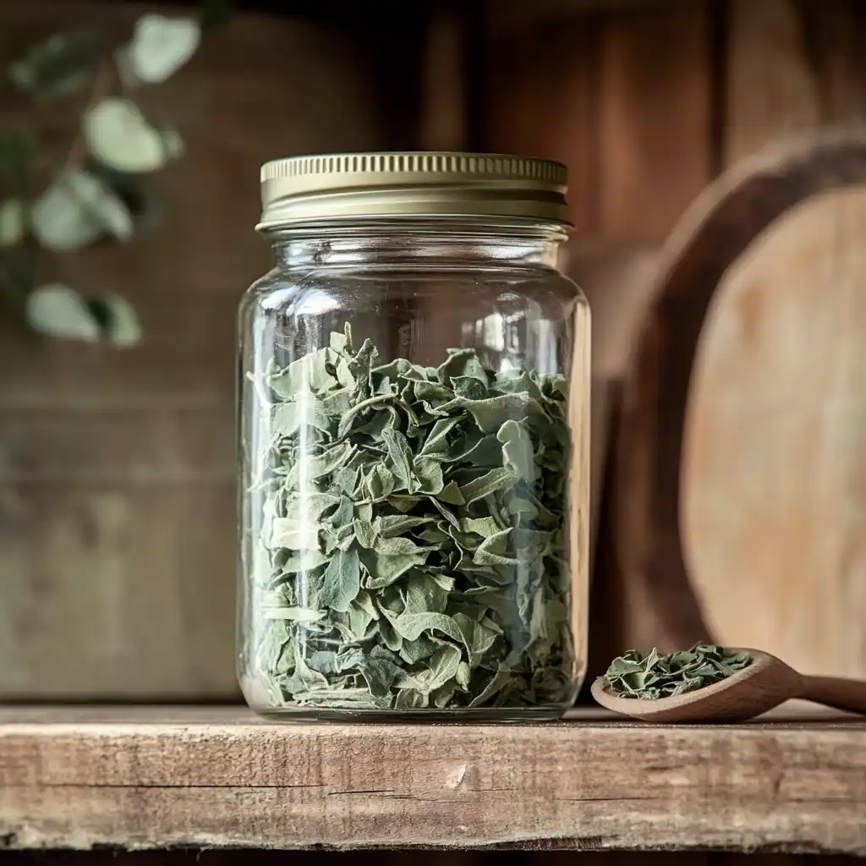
Tell me if the glass jar at (415, 443) would slide into a 6.1 cm opening without touching the sides.
no
So how far away from us is the glass jar at (415, 443) in this picture, in centimeters?
49.2 cm
Longest side of the metal jar lid at (409, 188) — how long, in centimeters?
7.5 cm
How far is the glass jar at (415, 443) from the metal jar lid at (409, 188), in centimeters?
6.2 cm
